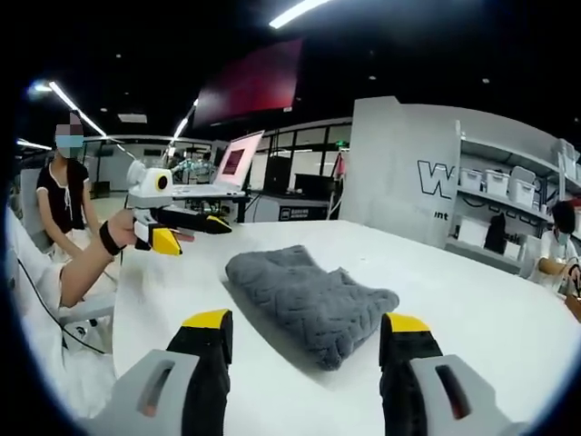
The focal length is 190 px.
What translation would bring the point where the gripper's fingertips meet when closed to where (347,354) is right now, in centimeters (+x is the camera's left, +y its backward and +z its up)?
(-4.1, -5.0, -9.0)

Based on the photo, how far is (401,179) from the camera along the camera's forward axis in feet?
7.972

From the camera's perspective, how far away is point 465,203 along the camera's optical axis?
5.086ft

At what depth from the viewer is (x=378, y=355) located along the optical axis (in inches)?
7.34

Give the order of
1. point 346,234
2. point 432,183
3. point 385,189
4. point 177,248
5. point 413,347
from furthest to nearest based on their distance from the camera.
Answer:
point 385,189
point 432,183
point 346,234
point 177,248
point 413,347

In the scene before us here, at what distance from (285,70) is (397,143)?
245.4 centimetres

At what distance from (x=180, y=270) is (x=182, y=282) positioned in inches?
1.78

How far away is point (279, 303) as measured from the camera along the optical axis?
0.252 metres

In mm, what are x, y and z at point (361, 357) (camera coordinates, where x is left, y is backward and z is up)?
(-73, -184, -158)

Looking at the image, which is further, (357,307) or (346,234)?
(346,234)

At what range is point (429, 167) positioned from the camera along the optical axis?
85.12 inches

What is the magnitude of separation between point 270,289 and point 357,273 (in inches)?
9.86

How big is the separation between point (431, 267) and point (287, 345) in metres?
0.698

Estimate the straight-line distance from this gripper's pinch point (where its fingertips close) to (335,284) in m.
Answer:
0.210

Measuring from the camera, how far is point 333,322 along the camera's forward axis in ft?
0.735

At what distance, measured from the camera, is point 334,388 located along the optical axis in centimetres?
13.6

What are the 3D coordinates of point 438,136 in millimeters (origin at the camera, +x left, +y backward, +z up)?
(-1968, -2021, 1292)

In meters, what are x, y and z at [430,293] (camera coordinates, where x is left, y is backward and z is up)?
(-0.329, -0.386, -0.172)

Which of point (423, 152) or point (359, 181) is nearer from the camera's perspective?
point (423, 152)

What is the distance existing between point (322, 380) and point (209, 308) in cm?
16.7

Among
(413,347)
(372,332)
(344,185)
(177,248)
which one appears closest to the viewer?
(413,347)

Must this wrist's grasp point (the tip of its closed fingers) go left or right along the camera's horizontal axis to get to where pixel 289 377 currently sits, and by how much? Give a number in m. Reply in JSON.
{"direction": "left", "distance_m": 0.023}

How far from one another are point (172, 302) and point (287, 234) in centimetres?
50.9

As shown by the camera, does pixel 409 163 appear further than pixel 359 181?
No

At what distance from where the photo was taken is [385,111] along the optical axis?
2.481 metres

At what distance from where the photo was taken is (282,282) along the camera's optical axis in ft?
0.996

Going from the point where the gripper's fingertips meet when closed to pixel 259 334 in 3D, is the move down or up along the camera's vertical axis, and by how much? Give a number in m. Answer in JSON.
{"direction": "down", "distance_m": 0.073}
